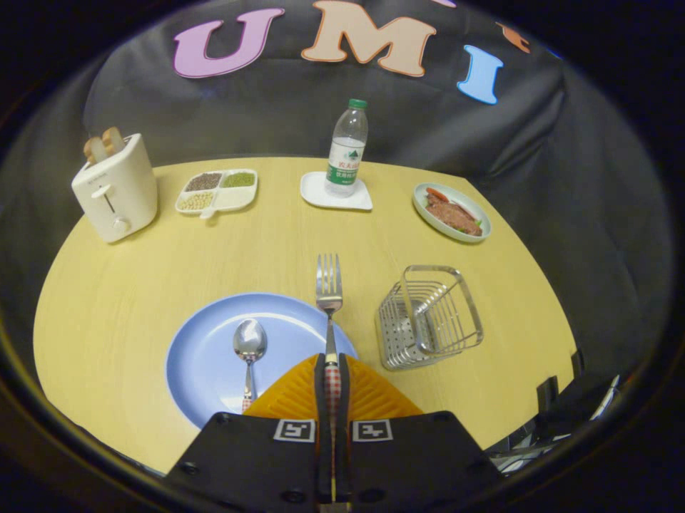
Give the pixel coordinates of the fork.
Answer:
(328, 299)

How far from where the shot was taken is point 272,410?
0.07 metres

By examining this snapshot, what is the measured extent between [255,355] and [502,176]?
3.456 feet

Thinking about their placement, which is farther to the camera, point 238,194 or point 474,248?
point 474,248

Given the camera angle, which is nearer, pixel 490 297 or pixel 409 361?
pixel 409 361

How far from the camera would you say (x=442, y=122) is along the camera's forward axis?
1.860 ft

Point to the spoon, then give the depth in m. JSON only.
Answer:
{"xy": [248, 349], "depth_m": 0.214}

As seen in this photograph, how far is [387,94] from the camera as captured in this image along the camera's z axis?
0.48 meters

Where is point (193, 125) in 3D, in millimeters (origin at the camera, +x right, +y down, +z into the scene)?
(-409, -431, 451)

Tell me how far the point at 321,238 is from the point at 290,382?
29.2cm

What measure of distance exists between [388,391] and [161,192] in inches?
22.68

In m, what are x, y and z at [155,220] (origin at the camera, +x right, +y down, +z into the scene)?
(-0.349, -0.083, 0.331)

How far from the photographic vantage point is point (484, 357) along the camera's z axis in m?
0.26

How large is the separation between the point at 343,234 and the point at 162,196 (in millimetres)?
407

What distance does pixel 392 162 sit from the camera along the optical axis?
0.68m

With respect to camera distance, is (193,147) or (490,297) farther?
(193,147)

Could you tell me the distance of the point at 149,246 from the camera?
29.0 cm

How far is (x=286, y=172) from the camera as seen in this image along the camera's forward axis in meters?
0.50

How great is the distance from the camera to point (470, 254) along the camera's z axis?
42.0cm
